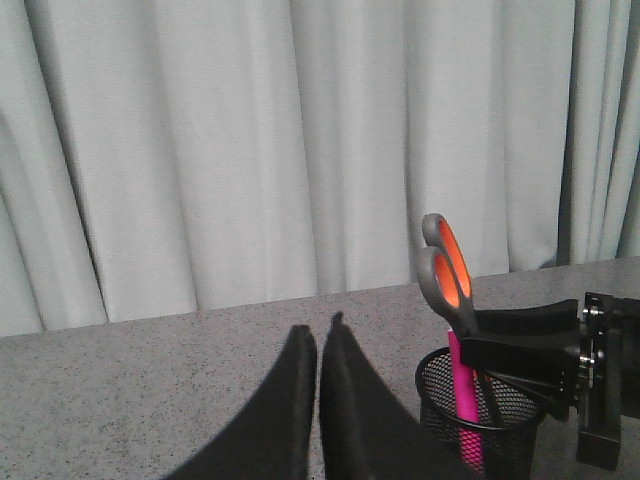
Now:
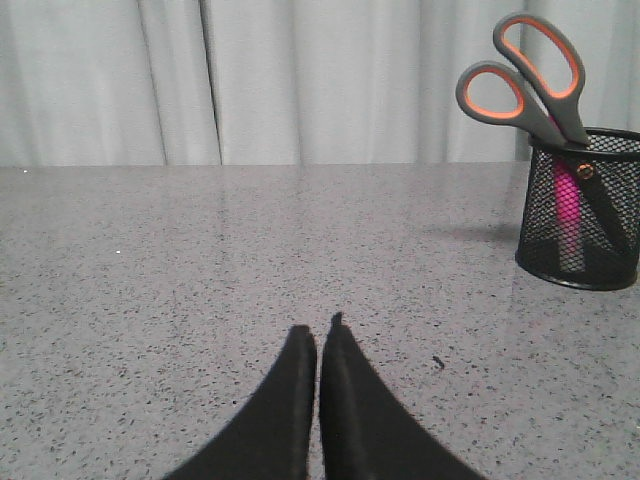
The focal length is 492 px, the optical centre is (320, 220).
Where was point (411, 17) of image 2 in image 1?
[298, 165]
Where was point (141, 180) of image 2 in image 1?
[12, 368]
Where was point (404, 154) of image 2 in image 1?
[304, 288]
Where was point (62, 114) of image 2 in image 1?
out of view
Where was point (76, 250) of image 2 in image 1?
out of view
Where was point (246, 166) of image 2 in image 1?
[136, 322]
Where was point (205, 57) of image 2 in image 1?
[79, 219]
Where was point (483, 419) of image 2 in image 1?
out of view
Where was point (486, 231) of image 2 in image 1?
hidden
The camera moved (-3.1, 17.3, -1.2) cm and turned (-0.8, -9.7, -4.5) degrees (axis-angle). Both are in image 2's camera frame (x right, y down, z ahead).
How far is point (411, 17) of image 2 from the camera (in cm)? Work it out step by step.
Match in image 1: (298, 165)
Lens distortion: small
With the camera's turn undone = (298, 165) rotated by (0.8, 9.7, 4.5) degrees = (386, 159)
Shift in y = 159 − 17 = 142 px
Pixels from centre = 159 − 220 = -61 px
Depth = (focal length × move down − pixels from centre × move ahead) ÷ shift = (492 × 17.3 − (-61) × (-1.2)) ÷ 142 = (8511.6 − 73.2) ÷ 142 = 8438.4 ÷ 142 = 59.4 cm
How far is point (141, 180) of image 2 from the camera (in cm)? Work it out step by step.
Match in image 1: (12, 368)
Lens distortion: small
With the camera's turn undone = (12, 368) rotated by (0.8, 9.7, 4.5) degrees = (109, 329)
Shift in y = 329 − 180 = 149 px
Pixels from centre = 329 − 220 = 109 px
Depth = (focal length × move down − pixels from centre × move ahead) ÷ shift = (492 × 17.3 − 109 × (-1.2)) ÷ 149 = (8511.6 − (-130.8)) ÷ 149 = 8642.4 ÷ 149 = 58.0 cm
